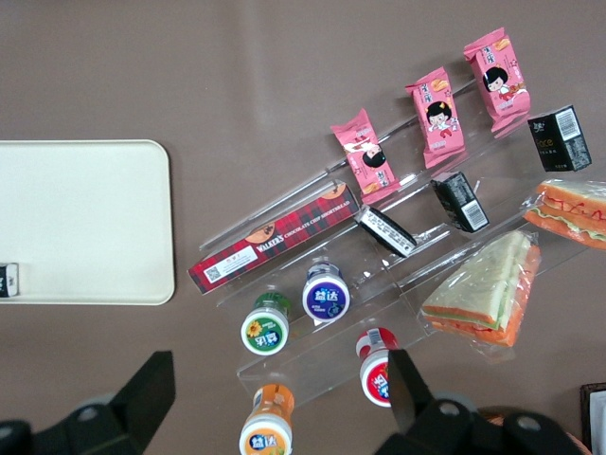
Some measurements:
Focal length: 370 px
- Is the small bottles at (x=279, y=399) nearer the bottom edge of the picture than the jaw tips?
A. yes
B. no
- A. yes
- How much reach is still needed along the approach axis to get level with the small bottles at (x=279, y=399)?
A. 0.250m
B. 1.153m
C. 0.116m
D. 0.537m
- A. 0.250m
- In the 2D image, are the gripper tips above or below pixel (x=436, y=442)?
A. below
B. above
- B. above
